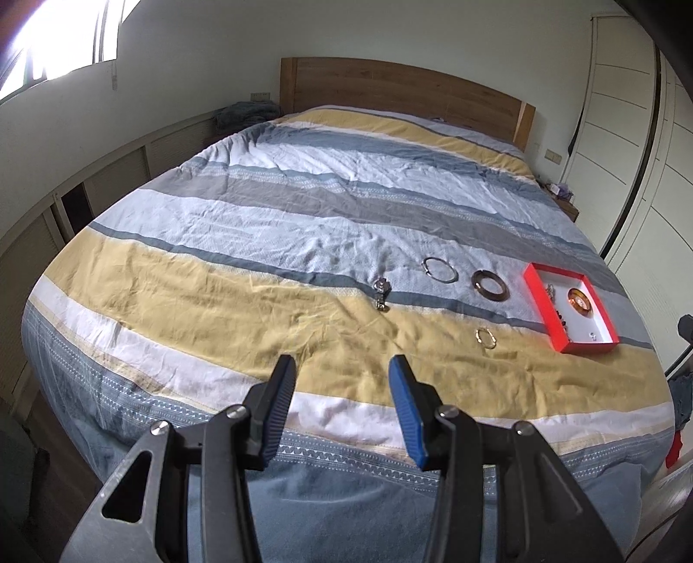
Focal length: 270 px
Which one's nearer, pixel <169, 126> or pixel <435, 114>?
Pixel <169, 126>.

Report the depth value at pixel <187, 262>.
0.396 meters.

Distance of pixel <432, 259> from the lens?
0.482 meters.

